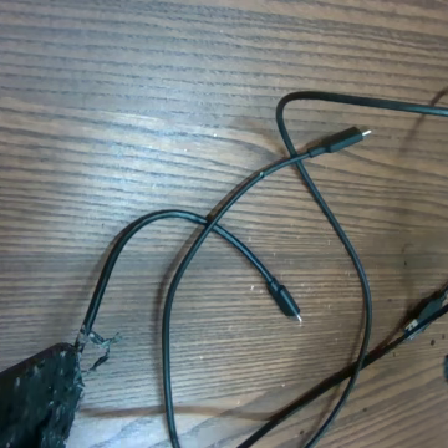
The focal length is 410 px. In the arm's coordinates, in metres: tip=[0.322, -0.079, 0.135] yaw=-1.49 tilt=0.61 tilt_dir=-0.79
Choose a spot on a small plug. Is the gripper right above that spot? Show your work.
Small plug: pixel (281, 296)
Spot straight below the gripper: (155, 266)
Offset right in the picture ≈ 0.077 m
Offset up in the picture ≈ -0.025 m
Picture right, in the arm's axes = (cos(yaw), sin(yaw)) = (cos(-1.49), sin(-1.49)) = (0.081, -0.997)
Picture up, in the arm's axes = (-sin(yaw), cos(yaw)) = (0.997, 0.081)
Move = offset right × picture right + offset up × picture up = 0.077 × (0.081, -0.997) + (-0.025) × (0.997, 0.081) = (-0.019, -0.079) m
Goal = tip + move = (0.322, -0.079) + (-0.019, -0.079) = (0.303, -0.158) m
Length of the move = √((-0.019)² + (-0.079)²) = 0.081 m
Lined up (within 0.02 m)? 0.081 ≥ 0.02, so no
